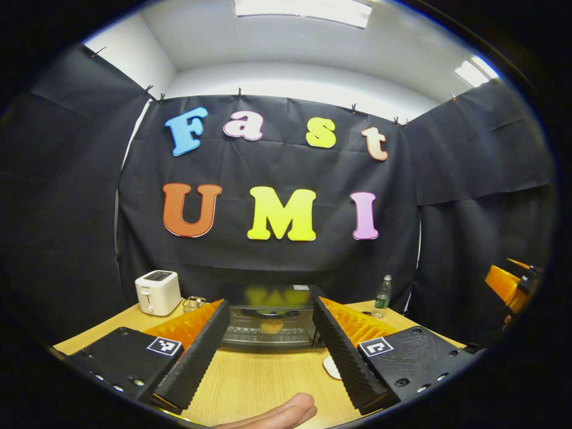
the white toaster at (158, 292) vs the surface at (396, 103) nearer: The white toaster at (158, 292).
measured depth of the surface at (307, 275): 87 cm.
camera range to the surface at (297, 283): 85 cm.
